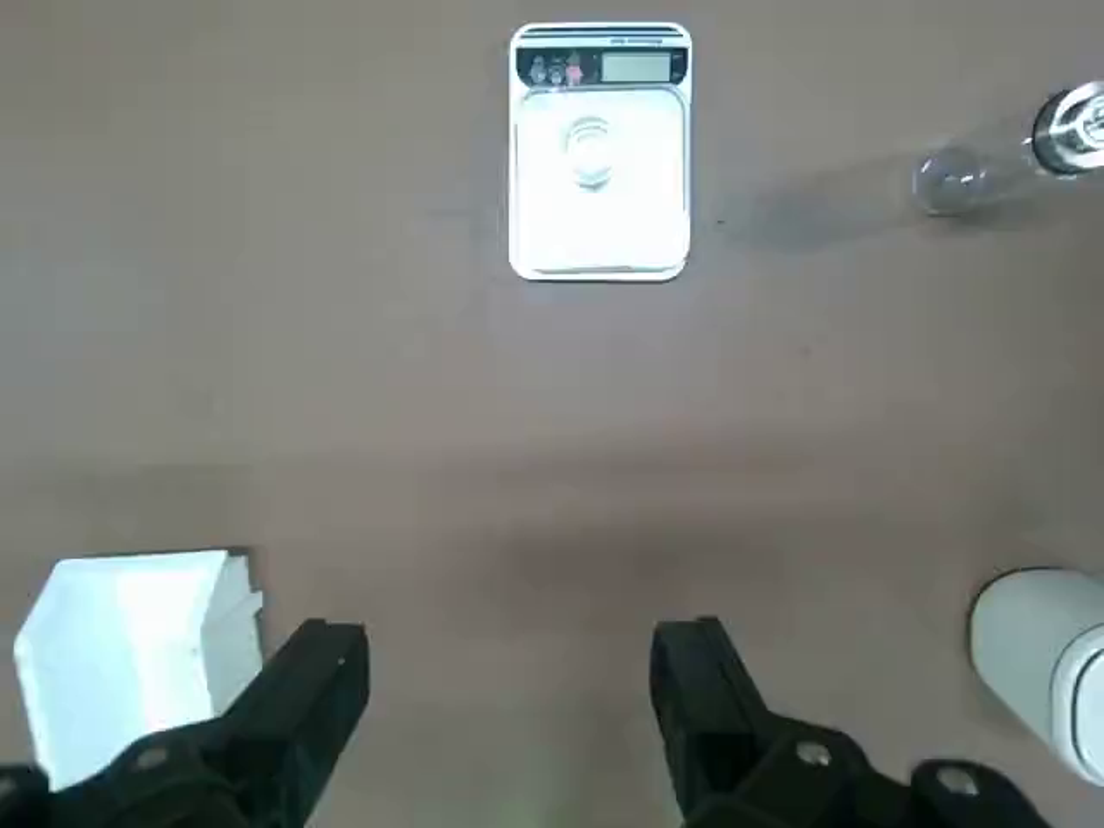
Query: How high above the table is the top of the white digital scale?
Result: 0.022 metres.
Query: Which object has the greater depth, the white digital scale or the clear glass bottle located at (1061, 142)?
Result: The white digital scale.
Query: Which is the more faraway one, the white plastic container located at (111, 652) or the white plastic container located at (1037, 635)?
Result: The white plastic container located at (111, 652).
